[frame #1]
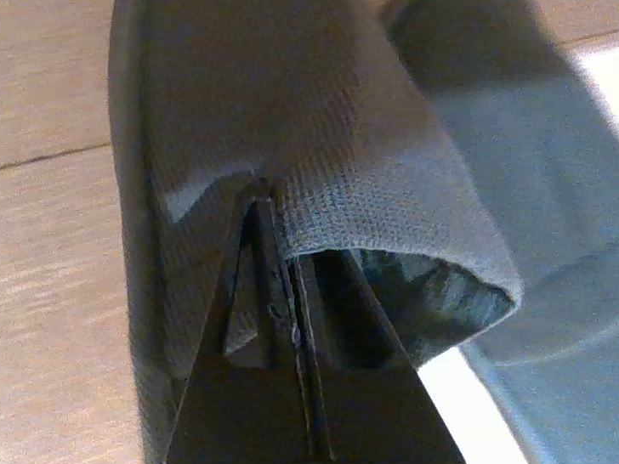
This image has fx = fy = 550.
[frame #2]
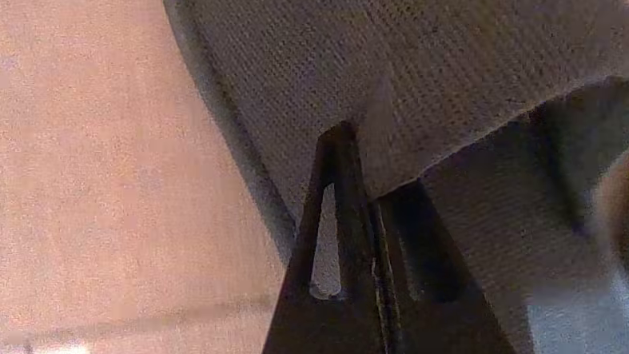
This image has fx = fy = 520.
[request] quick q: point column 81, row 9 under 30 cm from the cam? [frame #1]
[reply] yes
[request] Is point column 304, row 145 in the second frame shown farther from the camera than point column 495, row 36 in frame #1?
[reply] no
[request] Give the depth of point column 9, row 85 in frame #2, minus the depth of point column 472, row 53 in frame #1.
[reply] -7.6 cm
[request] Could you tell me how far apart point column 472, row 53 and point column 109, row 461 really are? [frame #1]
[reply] approximately 21.5 cm
